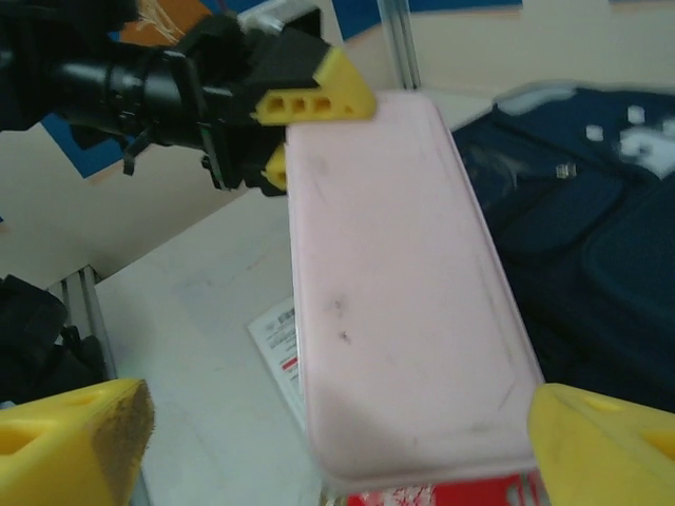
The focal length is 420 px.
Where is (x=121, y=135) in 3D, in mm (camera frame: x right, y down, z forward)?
(-139, -77, 268)

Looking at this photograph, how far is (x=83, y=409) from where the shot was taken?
75mm

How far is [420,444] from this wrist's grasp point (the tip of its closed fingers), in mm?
58

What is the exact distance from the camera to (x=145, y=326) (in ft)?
1.697

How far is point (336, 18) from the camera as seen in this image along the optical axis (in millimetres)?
769

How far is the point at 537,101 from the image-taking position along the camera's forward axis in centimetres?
42.6

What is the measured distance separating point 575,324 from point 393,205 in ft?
0.510

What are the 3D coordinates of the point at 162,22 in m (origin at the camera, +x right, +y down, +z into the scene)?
(-0.259, -0.346, 0.615)

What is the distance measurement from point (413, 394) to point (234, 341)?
1.105 ft

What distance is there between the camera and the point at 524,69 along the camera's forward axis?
2.217ft

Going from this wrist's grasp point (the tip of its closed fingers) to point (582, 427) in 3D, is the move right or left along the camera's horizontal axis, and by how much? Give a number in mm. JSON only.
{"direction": "right", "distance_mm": 44}

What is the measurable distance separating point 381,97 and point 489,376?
0.162 metres

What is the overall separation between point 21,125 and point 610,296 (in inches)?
14.23

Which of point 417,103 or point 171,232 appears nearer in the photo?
point 417,103

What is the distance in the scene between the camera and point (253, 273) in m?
0.532

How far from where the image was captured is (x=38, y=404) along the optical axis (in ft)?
0.256

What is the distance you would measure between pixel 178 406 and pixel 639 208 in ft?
1.387

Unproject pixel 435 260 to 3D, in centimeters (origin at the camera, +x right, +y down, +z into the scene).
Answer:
(4.2, 0.3, 17.3)

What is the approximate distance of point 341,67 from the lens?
0.693 feet

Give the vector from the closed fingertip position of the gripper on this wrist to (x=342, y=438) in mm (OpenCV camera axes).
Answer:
(1, 28, 44)

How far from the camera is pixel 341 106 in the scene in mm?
216

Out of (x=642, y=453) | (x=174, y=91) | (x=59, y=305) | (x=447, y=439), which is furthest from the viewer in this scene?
(x=59, y=305)

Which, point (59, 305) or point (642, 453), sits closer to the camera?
point (642, 453)

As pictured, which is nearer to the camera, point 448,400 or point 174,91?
point 448,400

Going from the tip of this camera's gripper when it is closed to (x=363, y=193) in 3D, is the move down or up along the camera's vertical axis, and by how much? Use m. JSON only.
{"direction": "up", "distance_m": 0.062}

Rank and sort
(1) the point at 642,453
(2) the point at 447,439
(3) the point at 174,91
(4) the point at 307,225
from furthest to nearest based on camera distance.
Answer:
(3) the point at 174,91 → (4) the point at 307,225 → (2) the point at 447,439 → (1) the point at 642,453

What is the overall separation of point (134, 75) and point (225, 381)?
0.946ft
